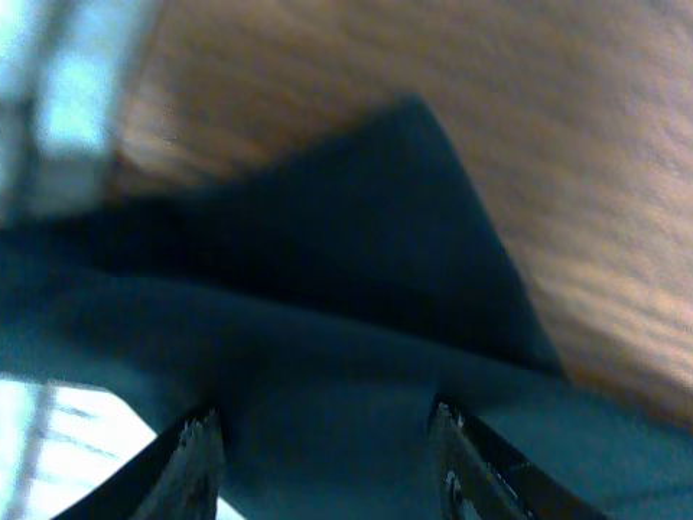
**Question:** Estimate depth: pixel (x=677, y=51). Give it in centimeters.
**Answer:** It's roughly 9.9 cm from the lens.

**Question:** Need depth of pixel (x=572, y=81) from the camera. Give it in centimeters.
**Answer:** The camera is 9.9 cm from pixel (x=572, y=81).

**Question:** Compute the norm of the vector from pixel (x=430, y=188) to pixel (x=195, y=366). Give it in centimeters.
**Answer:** About 6.3 cm, straight-line.

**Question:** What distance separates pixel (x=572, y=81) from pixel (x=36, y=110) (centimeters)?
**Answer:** Around 10.5 cm.

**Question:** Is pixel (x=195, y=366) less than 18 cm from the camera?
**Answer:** Yep.

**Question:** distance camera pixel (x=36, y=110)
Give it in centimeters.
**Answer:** I'd estimate 8.2 cm.

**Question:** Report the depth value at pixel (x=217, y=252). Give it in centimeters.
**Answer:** Depth: 9.8 cm.

